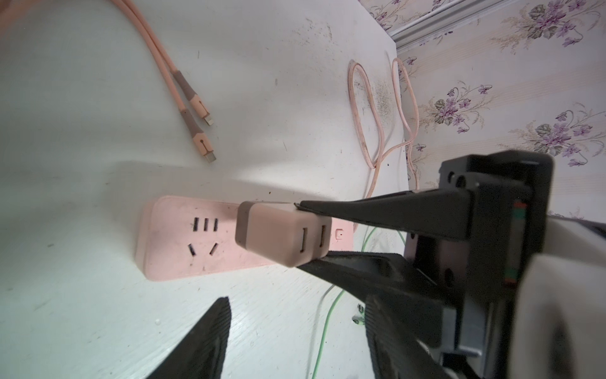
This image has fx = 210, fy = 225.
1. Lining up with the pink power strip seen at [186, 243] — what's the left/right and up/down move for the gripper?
68 mm to the left, 1 mm up
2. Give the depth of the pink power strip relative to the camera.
approx. 128 mm
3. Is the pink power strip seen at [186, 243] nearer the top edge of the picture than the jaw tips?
yes
